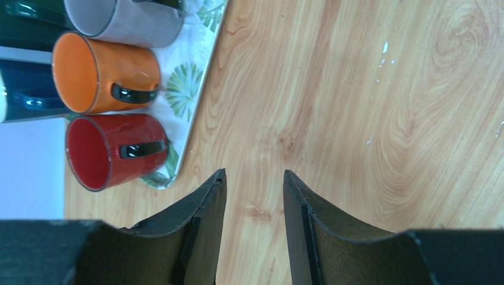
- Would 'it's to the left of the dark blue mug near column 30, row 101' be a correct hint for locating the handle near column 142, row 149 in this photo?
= no
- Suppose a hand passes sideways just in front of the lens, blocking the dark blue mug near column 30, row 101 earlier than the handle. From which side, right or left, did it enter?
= left
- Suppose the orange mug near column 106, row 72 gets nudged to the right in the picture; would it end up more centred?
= yes
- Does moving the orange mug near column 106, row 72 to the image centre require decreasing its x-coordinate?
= no
